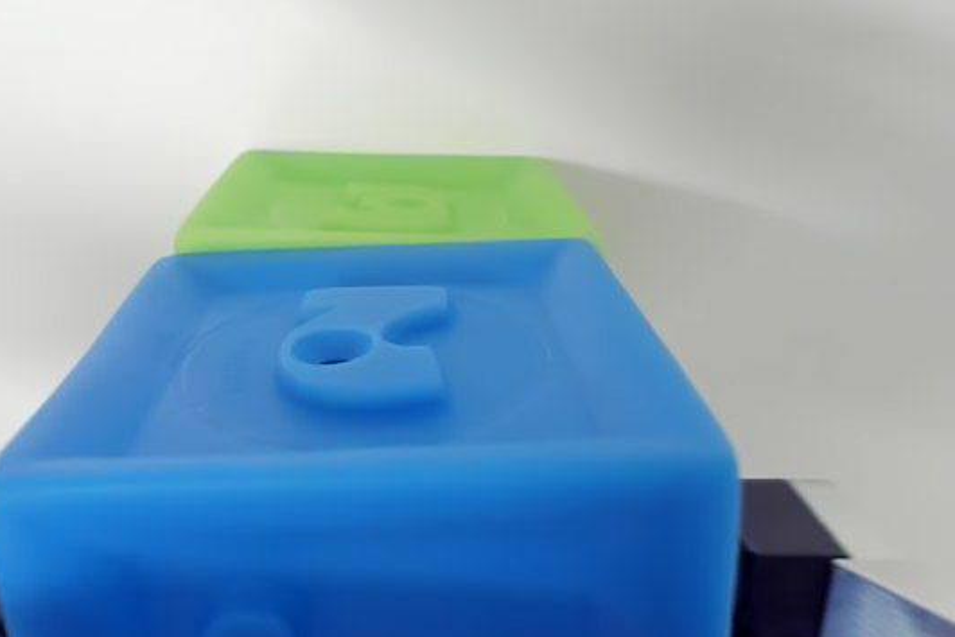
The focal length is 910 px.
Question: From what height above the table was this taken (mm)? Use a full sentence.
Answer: The lens's height over the table is 163 mm.

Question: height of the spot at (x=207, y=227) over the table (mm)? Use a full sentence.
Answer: Measured up from the table, the spot at (x=207, y=227) is at 46 mm.

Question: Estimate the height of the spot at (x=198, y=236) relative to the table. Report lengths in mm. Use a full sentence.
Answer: Measured up from the table, the spot at (x=198, y=236) is at 48 mm.

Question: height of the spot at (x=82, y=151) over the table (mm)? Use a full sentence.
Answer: The spot at (x=82, y=151) is 0 mm above the table.

